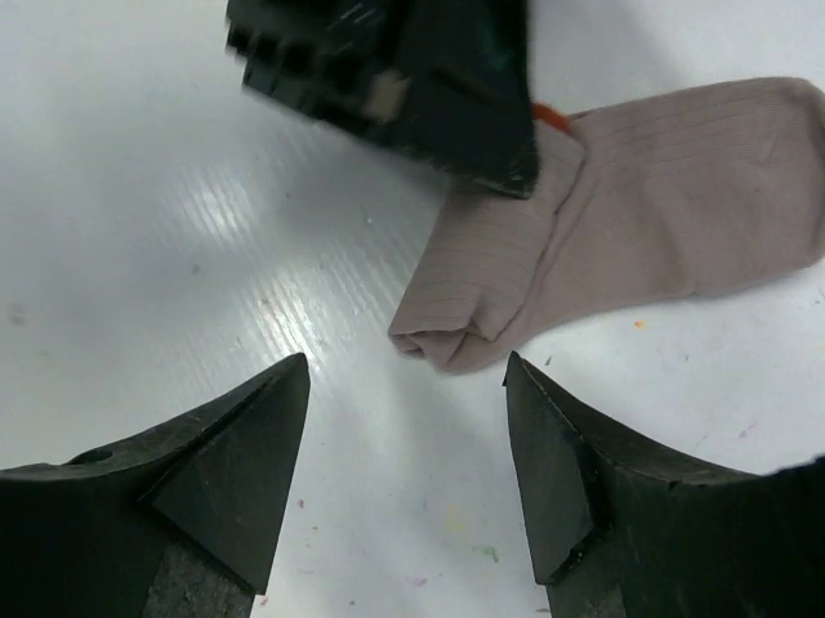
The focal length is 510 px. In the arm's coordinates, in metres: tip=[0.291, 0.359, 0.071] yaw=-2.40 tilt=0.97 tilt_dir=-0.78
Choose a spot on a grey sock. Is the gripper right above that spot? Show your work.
Grey sock: pixel (670, 193)
Going straight down, the gripper lands at: (423, 365)
Error right in the picture ~ 0.100 m
Error up in the picture ~ 0.069 m
Picture right, in the arm's axes = (cos(yaw), sin(yaw)) = (cos(-2.40), sin(-2.40)) = (-0.737, -0.675)
Picture up, in the arm's axes = (-sin(yaw), cos(yaw)) = (0.675, -0.737)
Move = error right * picture right + error up * picture up = 0.100 * (-0.737, -0.675) + 0.069 * (0.675, -0.737) = (-0.027, -0.118) m
New position = tip + move = (0.291, 0.359) + (-0.027, -0.118) = (0.264, 0.241) m
Length of the move = sqrt((-0.027)**2 + (-0.118)**2) = 0.121 m
Lined up (within 0.02 m)? 0.121 >= 0.02, so no
